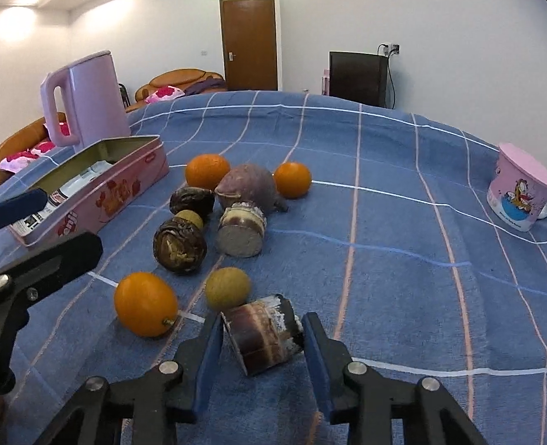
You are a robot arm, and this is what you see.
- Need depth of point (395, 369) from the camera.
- ~0.107m
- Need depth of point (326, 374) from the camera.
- ~0.070m
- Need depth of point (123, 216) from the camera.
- ~0.223m
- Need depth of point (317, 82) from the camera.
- ~2.547m
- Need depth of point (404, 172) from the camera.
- ~0.296m
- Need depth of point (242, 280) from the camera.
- ~0.139m
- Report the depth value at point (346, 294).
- ~0.150m
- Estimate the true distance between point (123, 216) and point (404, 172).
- ~0.333m
